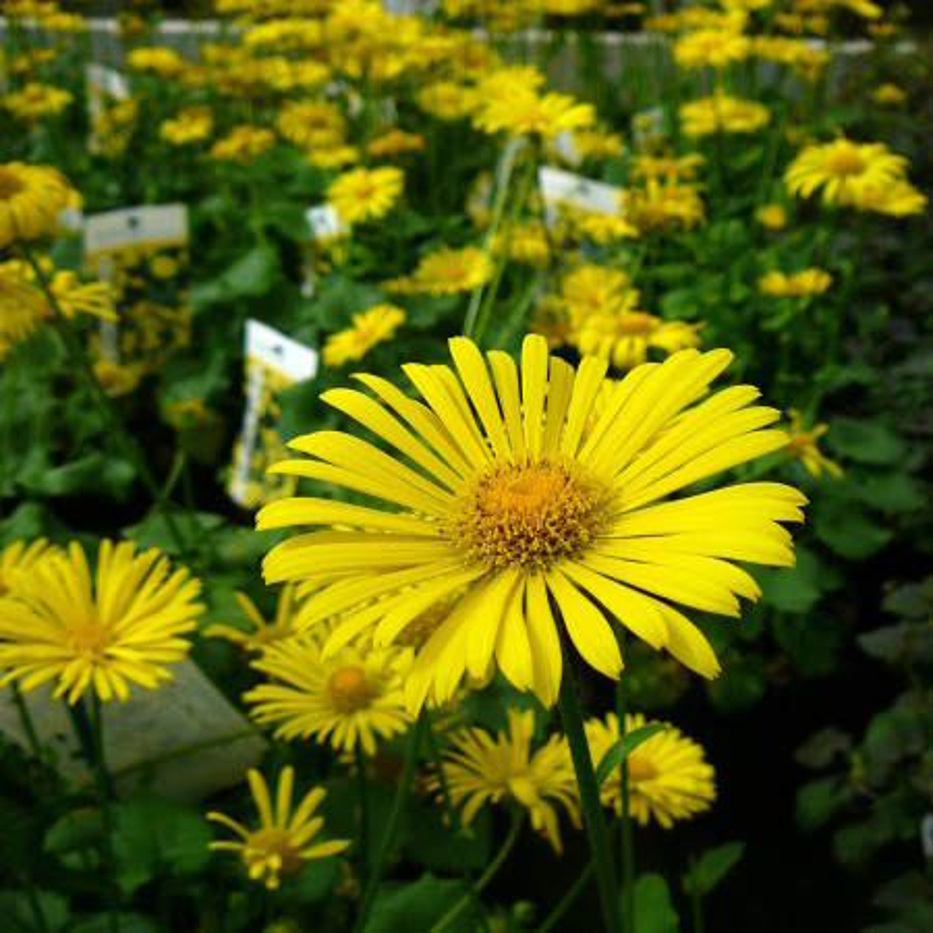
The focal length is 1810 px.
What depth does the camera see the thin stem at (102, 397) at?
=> The thin stem at (102, 397) sits about 404 mm away.
